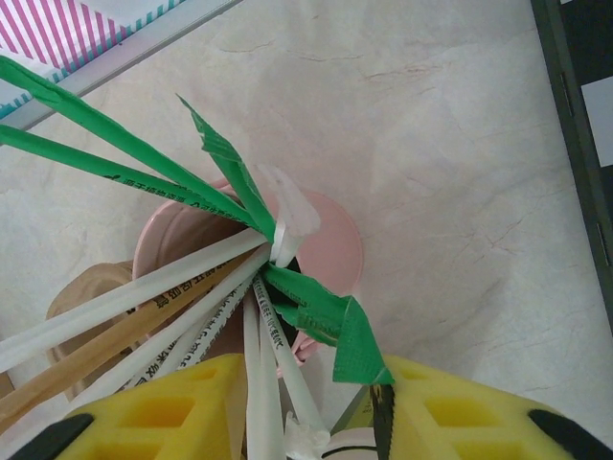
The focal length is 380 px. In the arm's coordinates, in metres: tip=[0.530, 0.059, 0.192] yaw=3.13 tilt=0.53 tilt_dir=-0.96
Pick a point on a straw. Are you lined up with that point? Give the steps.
Straw: pixel (20, 347)
Where the gripper would land: (390, 273)
Error right in the picture ≈ -0.140 m
Error up in the picture ≈ -0.016 m
Picture right, in the arm's axes = (cos(yaw), sin(yaw)) = (cos(3.13), sin(3.13)) = (-1.000, 0.012)
Picture up, in the arm's axes = (-sin(yaw), cos(yaw)) = (-0.012, -1.000)
Move = error right · picture right + error up · picture up = -0.140 · (-1.000, 0.012) + (-0.016) · (-0.012, -1.000) = (0.140, 0.014) m
New position = tip + move = (0.530, 0.059) + (0.140, 0.014) = (0.670, 0.073) m
Length of the move = √(0.140² + 0.014²) = 0.141 m
Lined up (within 0.02 m)? 0.141 ≥ 0.02, so no
